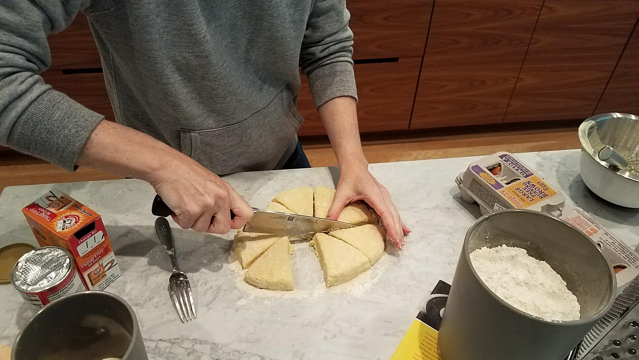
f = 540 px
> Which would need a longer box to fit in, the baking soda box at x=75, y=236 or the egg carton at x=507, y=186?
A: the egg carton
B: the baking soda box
A
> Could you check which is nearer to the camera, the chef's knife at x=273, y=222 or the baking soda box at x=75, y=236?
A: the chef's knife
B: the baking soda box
B
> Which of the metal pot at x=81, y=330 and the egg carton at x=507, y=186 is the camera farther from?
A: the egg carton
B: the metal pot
A
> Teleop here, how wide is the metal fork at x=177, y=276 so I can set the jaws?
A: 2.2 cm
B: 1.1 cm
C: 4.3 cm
A
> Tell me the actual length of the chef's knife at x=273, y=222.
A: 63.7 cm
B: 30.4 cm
B
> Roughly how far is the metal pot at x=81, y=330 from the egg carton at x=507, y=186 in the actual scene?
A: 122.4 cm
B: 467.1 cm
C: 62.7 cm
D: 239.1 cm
C
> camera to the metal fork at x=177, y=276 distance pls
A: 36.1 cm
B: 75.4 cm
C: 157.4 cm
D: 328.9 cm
B
